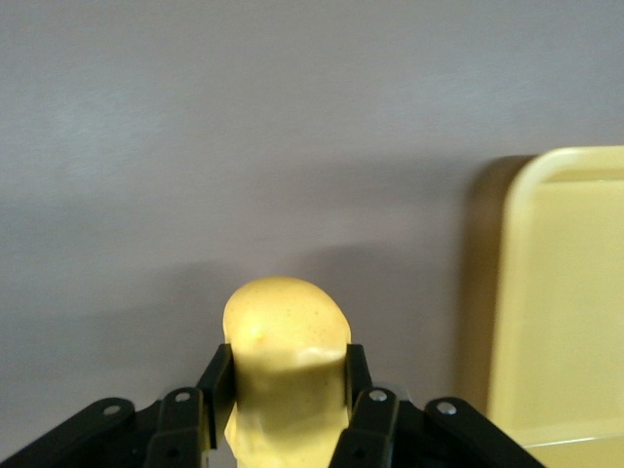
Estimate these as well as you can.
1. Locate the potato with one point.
(286, 367)
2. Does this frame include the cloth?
no
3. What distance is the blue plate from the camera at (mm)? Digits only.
not in frame
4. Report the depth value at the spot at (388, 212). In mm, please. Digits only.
248
